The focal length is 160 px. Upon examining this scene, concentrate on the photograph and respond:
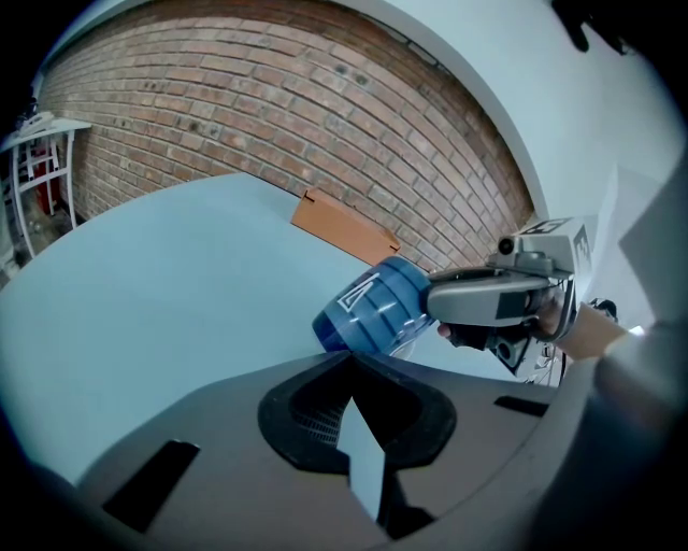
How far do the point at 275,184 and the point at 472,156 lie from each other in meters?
0.73

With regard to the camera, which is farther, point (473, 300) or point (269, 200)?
point (269, 200)

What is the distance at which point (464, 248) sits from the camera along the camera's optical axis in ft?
2.20

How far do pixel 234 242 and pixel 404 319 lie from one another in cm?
22.1

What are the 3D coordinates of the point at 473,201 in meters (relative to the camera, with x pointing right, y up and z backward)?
(0.545, 0.309, -0.543)

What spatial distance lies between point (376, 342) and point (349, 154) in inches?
21.45

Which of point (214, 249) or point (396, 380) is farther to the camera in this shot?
point (214, 249)

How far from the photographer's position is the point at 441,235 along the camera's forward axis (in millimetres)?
626

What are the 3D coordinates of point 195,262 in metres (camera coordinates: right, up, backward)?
(-0.159, 0.014, -0.136)

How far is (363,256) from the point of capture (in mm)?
369

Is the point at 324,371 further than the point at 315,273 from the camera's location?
No

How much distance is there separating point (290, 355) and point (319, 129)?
574 mm

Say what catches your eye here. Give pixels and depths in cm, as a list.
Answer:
- blue cup (376, 307): 10.1 cm

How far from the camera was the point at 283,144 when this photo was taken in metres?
0.40

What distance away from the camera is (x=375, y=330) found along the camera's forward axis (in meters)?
0.10

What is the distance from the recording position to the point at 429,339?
0.897 feet

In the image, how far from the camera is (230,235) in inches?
7.76

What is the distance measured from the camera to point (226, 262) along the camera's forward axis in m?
0.16
